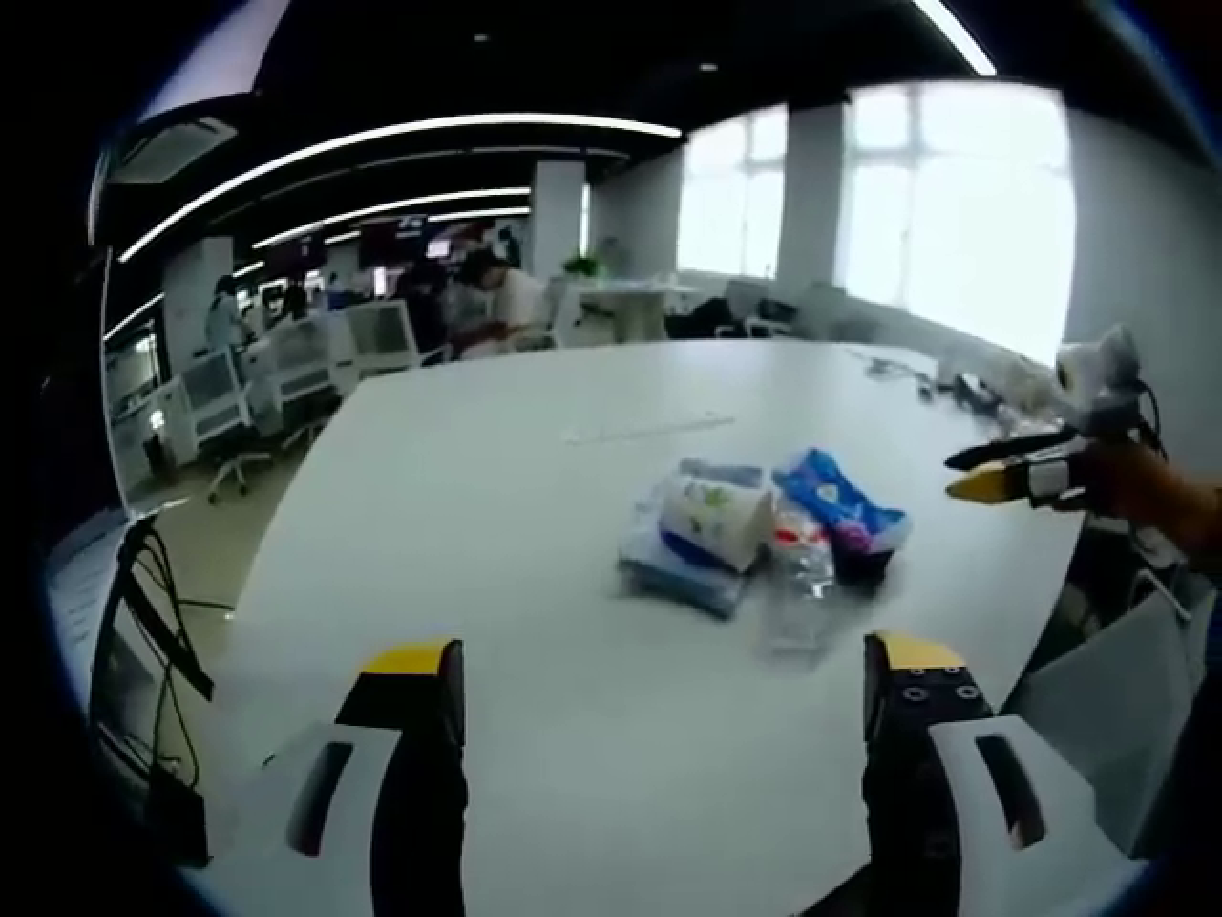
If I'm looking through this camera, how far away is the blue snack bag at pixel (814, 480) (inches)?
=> 14.9
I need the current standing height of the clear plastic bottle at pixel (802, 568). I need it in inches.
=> 2.2
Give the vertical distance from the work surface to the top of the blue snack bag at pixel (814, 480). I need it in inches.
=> 2.8
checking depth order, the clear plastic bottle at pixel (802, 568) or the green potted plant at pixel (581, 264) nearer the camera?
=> clear plastic bottle
